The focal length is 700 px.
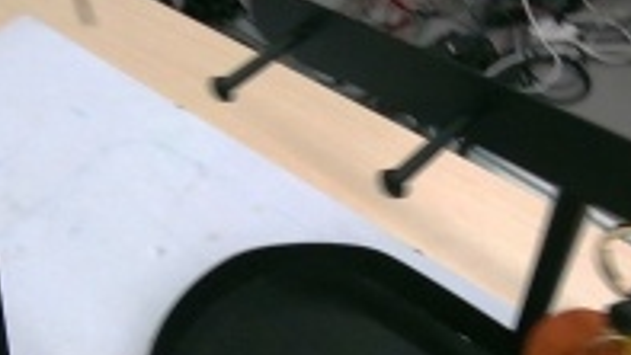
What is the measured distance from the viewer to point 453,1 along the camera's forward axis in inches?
62.35

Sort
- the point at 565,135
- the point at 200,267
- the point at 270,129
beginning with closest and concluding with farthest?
the point at 565,135
the point at 200,267
the point at 270,129

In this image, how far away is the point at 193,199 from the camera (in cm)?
42.7

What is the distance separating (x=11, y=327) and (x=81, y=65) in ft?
0.734

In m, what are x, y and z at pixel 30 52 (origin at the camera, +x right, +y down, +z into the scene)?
(-0.223, -0.097, 0.538)

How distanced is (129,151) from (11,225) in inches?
3.52

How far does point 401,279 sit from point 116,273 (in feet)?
0.537

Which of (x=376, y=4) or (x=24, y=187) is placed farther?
(x=376, y=4)

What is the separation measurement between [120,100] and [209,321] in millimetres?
199

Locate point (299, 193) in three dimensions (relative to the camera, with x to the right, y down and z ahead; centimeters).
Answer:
(-1.1, 1.0, 42.4)

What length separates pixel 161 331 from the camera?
0.338 metres

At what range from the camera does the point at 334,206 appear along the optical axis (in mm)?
416

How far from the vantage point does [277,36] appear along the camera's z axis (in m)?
0.244

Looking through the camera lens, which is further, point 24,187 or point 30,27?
point 30,27

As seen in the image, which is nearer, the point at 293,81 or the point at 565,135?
the point at 565,135

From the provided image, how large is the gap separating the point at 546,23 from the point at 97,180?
1.233 metres

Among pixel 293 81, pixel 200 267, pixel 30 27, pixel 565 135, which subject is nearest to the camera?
pixel 565 135

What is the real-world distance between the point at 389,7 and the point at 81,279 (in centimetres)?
131.8

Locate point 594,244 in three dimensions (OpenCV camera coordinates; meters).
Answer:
(0.160, 0.040, 0.412)

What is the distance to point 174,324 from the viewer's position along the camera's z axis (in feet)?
1.142

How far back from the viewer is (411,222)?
1.341 feet

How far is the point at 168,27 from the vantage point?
0.567 meters

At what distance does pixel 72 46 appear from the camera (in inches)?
21.19
